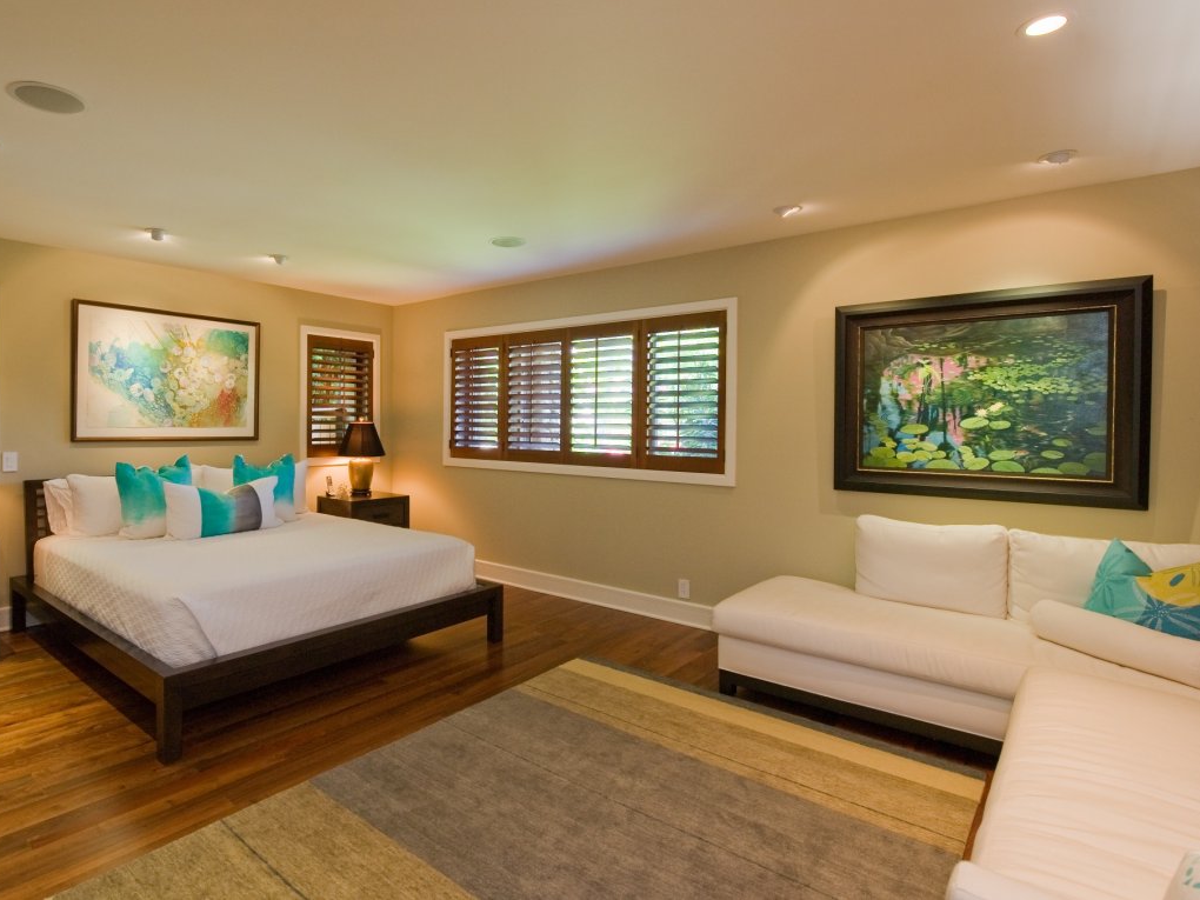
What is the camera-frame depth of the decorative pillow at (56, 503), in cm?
418.8
